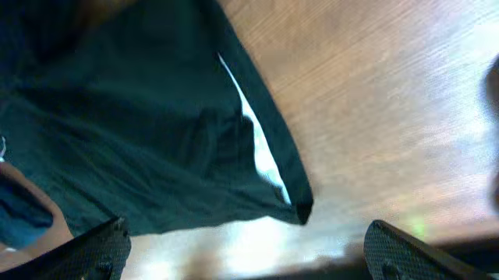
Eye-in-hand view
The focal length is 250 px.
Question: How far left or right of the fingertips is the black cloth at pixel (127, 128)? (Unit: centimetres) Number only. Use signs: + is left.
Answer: +15

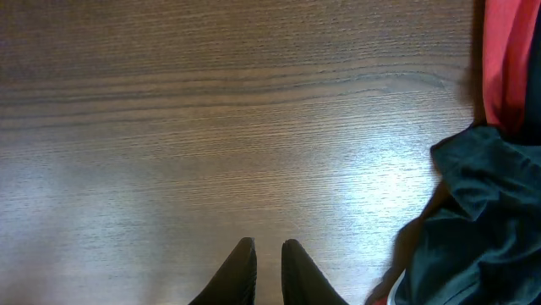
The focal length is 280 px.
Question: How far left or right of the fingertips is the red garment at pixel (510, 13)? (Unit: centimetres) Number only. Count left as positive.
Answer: -16

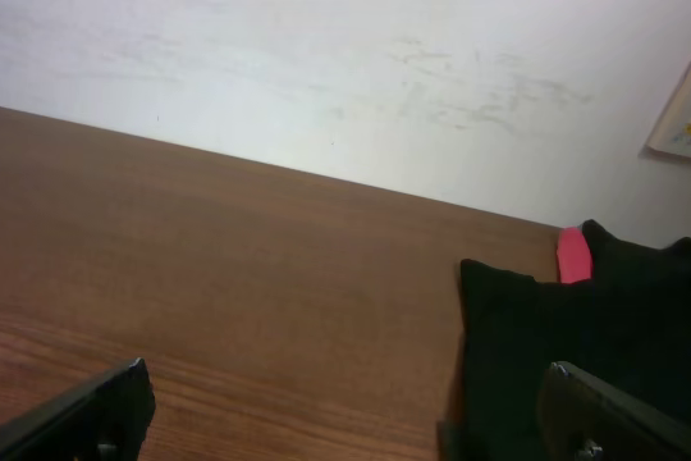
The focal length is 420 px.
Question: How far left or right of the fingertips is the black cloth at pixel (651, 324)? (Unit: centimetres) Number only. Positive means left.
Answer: -30

